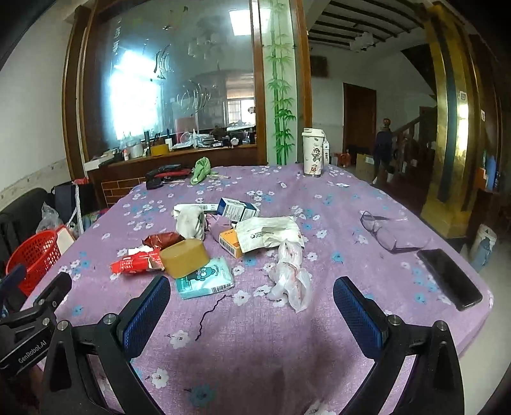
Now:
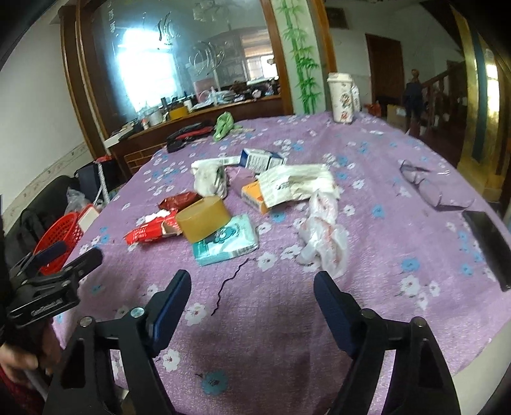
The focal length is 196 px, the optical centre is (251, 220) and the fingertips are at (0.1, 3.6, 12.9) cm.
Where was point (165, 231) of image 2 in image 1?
[151, 266]
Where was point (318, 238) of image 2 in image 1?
[285, 278]
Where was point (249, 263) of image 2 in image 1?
[226, 298]
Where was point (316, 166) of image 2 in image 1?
[284, 218]
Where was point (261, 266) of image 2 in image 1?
[236, 302]
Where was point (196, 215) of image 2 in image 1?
[180, 255]
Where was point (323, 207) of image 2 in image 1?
[290, 253]
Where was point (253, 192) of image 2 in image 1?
[229, 238]
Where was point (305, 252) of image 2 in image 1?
[275, 290]
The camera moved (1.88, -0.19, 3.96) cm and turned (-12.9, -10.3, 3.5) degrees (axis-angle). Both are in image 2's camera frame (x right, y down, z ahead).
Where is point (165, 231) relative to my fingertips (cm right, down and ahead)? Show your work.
Same point in image 1: (151, 266)
Lens distortion: too large to triangulate
Depth by eye: about 22.9 cm
Right of the camera: about -10.9 cm
Down from the camera: about 1.5 cm
From the fingertips = (right, down, depth) - fingertips = (-10.9, 1.5, 22.9) - (0.1, 3.6, 12.9) = (-11.0, -2.1, 10.0) cm
Is that point where the fingertips would close? no
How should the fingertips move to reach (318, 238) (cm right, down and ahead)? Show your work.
Same point in image 1: (285, 278)
Lens distortion: small
Corrected for the turn = (285, 278) rotated by (12.9, 10.3, -3.5) degrees = (323, 231)
Shift in y = 231 - 238 = -7 px, too small to triangulate
Depth by eye: about 16.9 cm
Right of the camera: about 6.0 cm
Down from the camera: about 1.6 cm
From the fingertips = (right, down, depth) - fingertips = (6.0, 1.6, 16.9) - (0.1, 3.6, 12.9) = (5.9, -2.0, 4.0) cm
Is that point where the fingertips would close? no
